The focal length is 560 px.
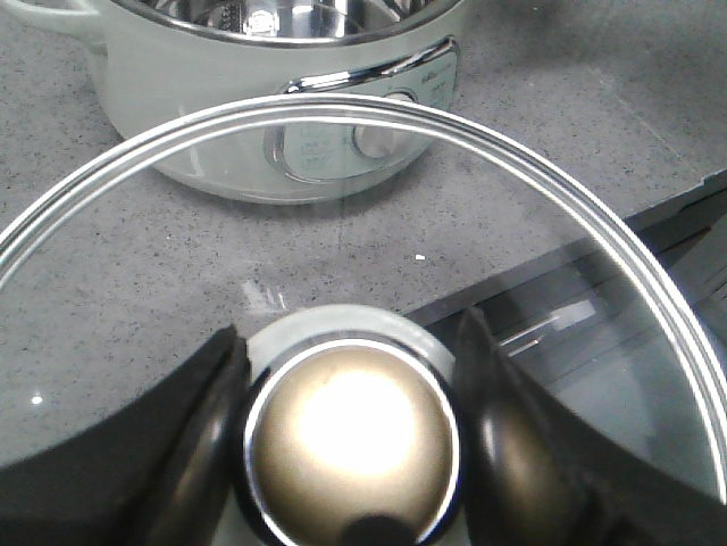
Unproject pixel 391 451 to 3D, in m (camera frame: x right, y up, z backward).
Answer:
(0.005, -0.036, -0.099)

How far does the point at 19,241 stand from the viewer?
151 mm

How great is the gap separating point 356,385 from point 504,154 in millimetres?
116

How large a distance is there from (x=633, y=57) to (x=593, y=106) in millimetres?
94

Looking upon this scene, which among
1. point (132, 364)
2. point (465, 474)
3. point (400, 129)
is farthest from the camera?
point (132, 364)

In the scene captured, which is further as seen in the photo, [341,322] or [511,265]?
[511,265]

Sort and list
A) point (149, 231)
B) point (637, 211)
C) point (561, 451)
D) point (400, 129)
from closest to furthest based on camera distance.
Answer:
point (561, 451)
point (400, 129)
point (149, 231)
point (637, 211)

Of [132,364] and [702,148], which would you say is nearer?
[132,364]

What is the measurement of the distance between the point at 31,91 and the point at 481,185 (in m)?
0.34

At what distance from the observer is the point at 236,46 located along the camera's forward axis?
0.26 meters

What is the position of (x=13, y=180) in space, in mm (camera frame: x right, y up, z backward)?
(-228, 44, -364)

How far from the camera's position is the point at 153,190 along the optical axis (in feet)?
1.22

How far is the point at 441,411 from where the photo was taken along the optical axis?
0.337 ft

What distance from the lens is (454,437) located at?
10.1 cm

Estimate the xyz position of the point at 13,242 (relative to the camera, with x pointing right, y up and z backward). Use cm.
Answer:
(-9.4, 0.1, -15.0)

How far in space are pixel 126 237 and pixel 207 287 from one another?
0.208 feet

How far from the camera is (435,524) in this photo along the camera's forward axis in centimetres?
9.5

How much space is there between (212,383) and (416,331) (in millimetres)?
47

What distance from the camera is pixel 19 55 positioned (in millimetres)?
435

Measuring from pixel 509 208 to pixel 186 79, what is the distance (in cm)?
23.3

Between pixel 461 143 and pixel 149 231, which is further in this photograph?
pixel 149 231

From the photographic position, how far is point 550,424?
0.08 meters

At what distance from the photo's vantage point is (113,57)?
29.5cm
